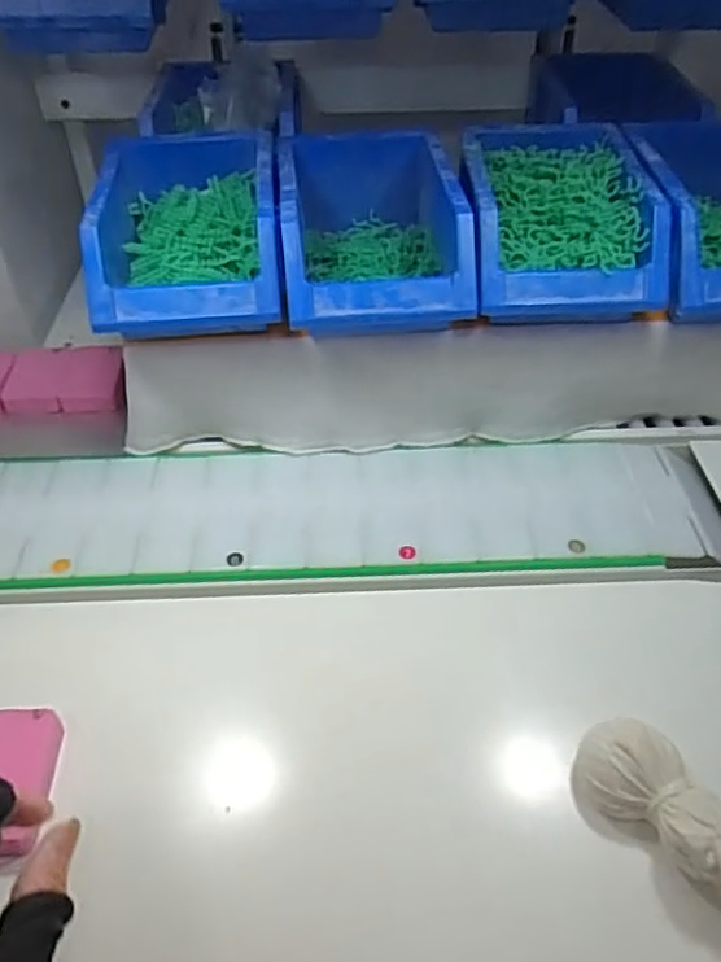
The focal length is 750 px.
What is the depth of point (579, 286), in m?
0.51
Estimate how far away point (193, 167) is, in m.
0.50
